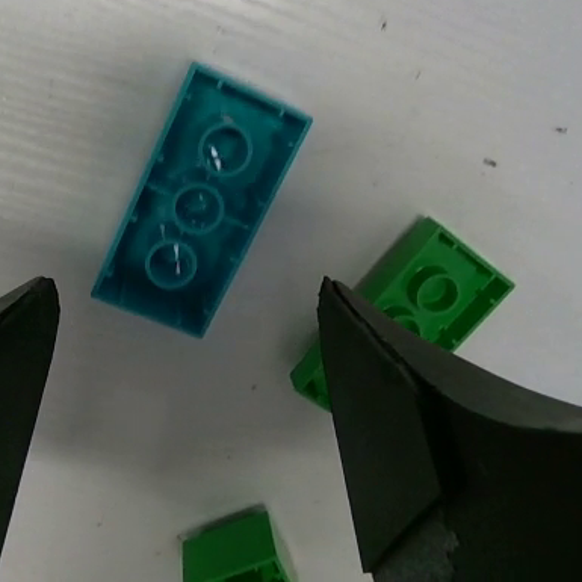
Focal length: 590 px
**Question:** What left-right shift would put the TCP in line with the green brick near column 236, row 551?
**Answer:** Roughly 0.015 m right for the green brick near column 236, row 551.

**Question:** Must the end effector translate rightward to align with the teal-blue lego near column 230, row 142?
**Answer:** yes

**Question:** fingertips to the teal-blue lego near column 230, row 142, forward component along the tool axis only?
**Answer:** Still 0.025 m.

